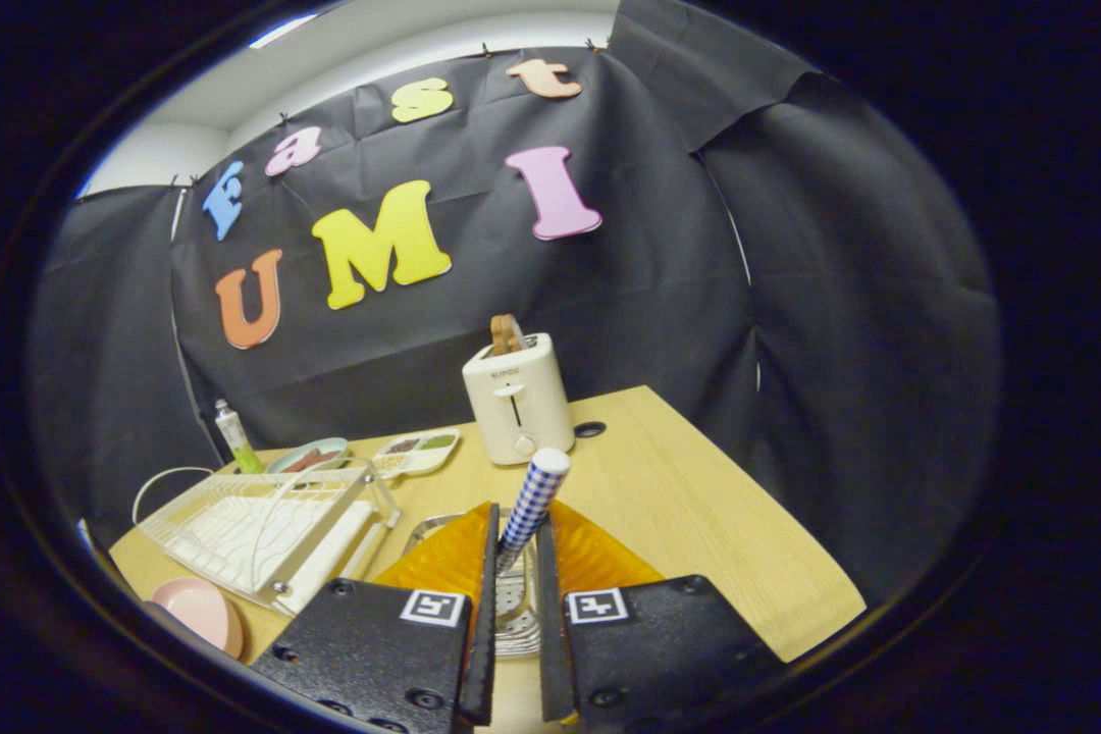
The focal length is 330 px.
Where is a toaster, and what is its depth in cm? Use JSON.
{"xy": [513, 380], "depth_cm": 40.8}
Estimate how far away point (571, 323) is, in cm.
73.9
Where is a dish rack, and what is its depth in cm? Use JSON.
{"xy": [281, 543], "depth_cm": 28.7}
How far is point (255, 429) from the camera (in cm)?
78.6
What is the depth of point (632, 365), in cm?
75.4
